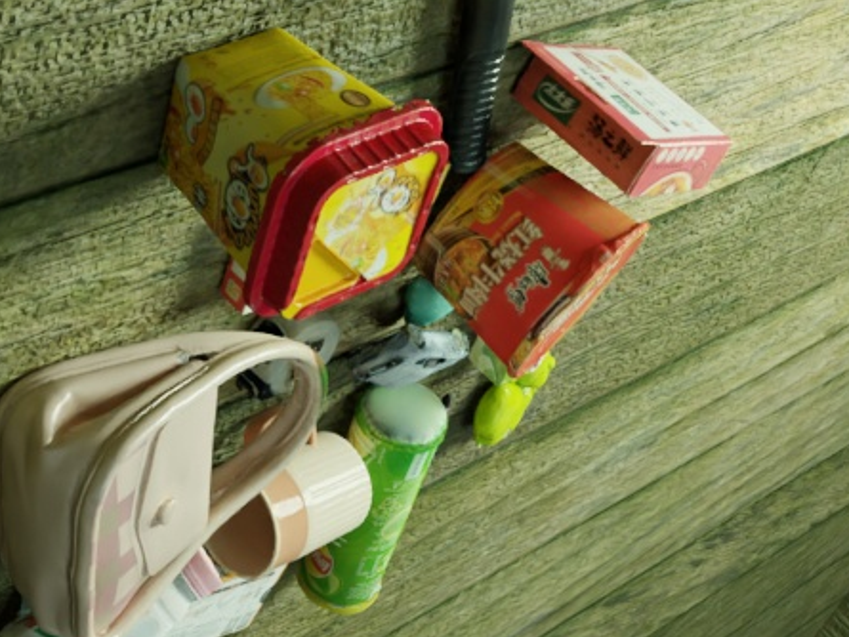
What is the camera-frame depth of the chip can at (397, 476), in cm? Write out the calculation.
Edges: (415, 384), (322, 608)
Real size parallel to the image plane ~ 19.2 cm
Size in the image = sqrt((415 - 322)**2 + (608 - 384)**2) = 243 px
Focal length ~ 1750 px
Distance = focal length * real size / size in the image = 1750 * 19.2 / 243 = 138.3 cm
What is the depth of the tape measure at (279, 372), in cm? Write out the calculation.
Edges: (248, 329), (340, 329)
Real size parallel to the image plane ~ 6.1 cm
Size in the image = 340 - 248 = 92 px
Distance = focal length * real size / size in the image = 1750 * 6.1 / 92 = 116.0 cm
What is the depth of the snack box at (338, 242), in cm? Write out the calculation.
Edges: (235, 296), (429, 199)
Real size parallel to the image plane ~ 13.7 cm
Size in the image = sqrt((429 - 235)**2 + (296 - 199)**2) = 217 px
Distance = focal length * real size / size in the image = 1750 * 13.7 / 217 = 110.5 cm
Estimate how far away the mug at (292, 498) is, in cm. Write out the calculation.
Edges: (354, 447), (229, 576)
Real size parallel to the image plane ~ 13.0 cm
Size in the image = sqrt((354 - 229)**2 + (576 - 447)**2) = 180 px
Distance = focal length * real size / size in the image = 1750 * 13.0 / 180 = 126.4 cm
